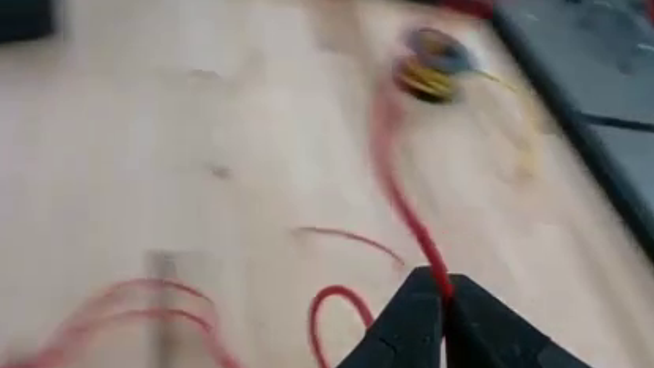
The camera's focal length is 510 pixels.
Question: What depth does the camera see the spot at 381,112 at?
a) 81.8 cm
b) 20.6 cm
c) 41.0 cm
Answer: c

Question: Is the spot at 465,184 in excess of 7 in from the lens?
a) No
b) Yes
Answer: b

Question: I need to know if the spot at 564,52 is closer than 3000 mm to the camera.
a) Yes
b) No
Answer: a

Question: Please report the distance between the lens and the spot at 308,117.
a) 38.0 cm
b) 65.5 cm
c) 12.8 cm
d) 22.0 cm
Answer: a

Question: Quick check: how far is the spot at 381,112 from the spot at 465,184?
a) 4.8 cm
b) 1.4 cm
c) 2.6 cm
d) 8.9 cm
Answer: d

